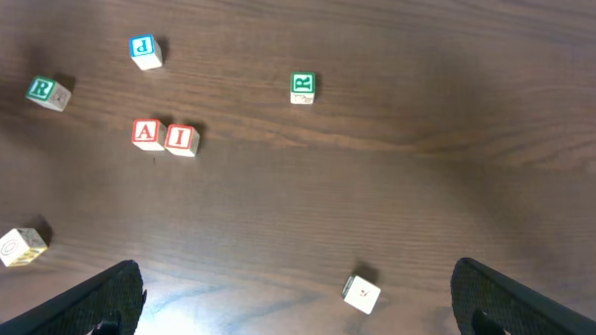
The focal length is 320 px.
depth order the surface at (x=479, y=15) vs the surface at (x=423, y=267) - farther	the surface at (x=479, y=15)
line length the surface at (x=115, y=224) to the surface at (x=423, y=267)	37.8 cm
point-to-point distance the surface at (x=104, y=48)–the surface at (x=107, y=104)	8.7 cm
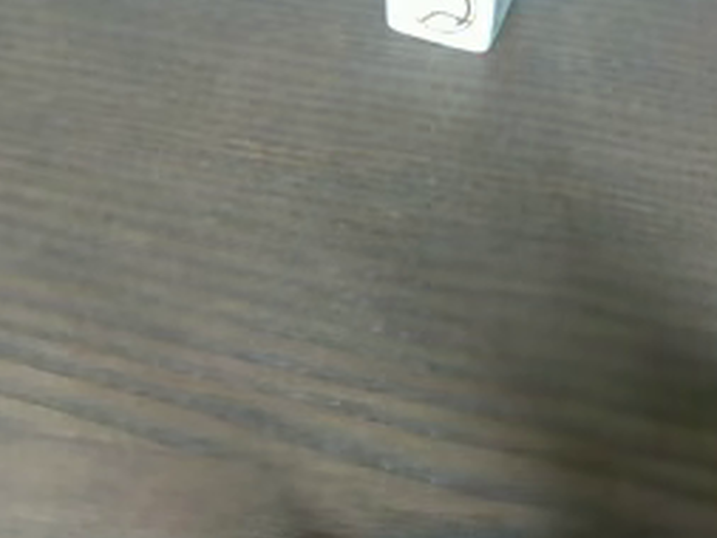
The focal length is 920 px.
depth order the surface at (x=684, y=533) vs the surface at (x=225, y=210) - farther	the surface at (x=225, y=210)
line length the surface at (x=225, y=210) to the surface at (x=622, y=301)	9.6 cm
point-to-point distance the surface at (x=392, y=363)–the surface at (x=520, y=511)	4.2 cm
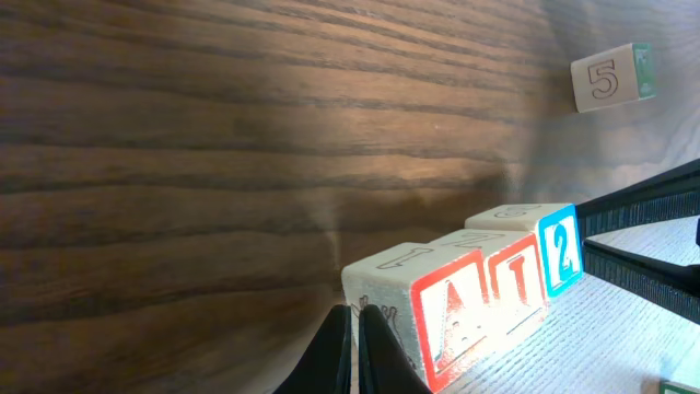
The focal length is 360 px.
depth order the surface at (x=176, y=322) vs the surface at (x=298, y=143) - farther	the surface at (x=298, y=143)
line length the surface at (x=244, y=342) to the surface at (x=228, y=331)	0.6 cm
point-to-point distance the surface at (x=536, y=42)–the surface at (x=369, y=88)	12.2 cm
